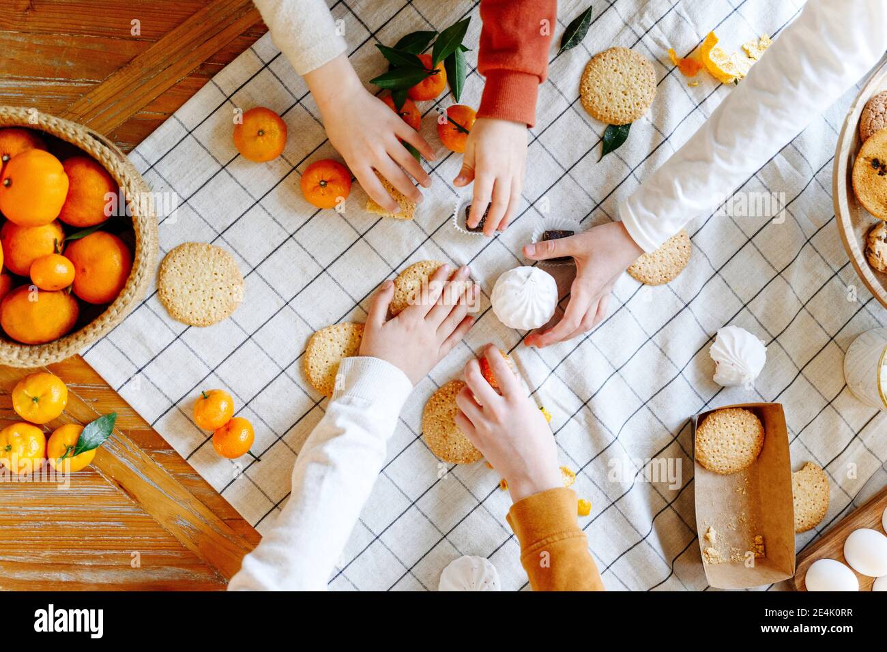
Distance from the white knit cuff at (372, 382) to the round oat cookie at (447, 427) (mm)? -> Approximately 82 mm.
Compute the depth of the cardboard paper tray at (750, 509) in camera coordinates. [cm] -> About 83.3 cm from the camera.
